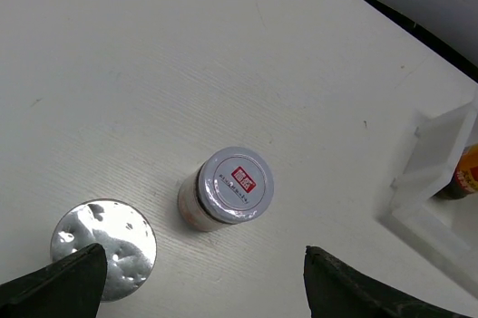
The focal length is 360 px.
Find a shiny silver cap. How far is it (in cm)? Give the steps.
Pixel: (107, 222)
Edges: (67, 214), (147, 278)
Size in the image = sqrt((147 - 67)^2 + (278 - 214)^2) = 102 px
Actual size: about 5.6 cm
Distance = focal length * actual size / size in the image = 360 * 5.6 / 102 = 19.8 cm
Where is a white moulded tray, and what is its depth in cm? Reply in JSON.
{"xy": [463, 236], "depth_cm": 44.0}
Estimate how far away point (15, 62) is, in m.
0.330
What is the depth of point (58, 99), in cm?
33.7
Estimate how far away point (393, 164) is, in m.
0.454
